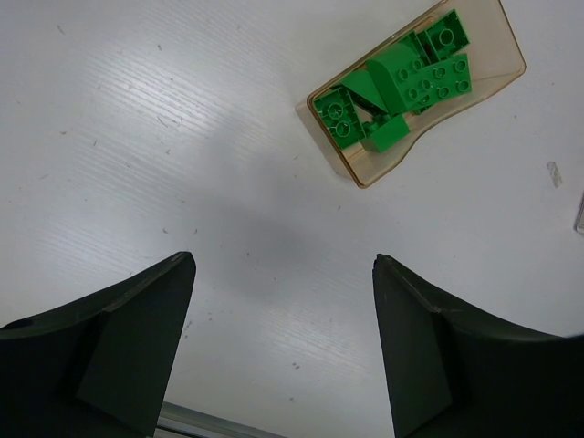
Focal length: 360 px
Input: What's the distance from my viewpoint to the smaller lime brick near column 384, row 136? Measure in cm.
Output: 29.5 cm
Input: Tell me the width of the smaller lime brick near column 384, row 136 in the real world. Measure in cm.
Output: 2.5 cm
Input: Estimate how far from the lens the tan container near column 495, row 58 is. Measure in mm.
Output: 297 mm
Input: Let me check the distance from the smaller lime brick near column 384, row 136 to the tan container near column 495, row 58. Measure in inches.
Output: 4.5 in
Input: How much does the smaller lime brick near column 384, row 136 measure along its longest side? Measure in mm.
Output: 40 mm
